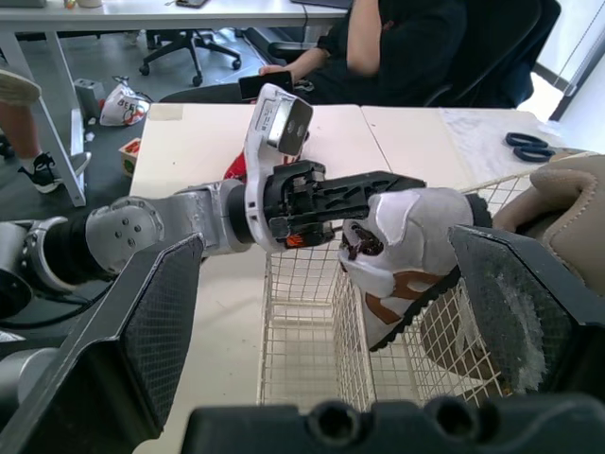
The white shoe seen at (407, 246) lies at roughly 20.1 cm from the camera.
The spot at pixel (303, 124) lies at roughly 26.9 cm from the camera.
The spot at pixel (139, 377) lies at roughly 6.4 cm from the camera.
The spot at pixel (165, 236) lies at roughly 27.8 cm from the camera.
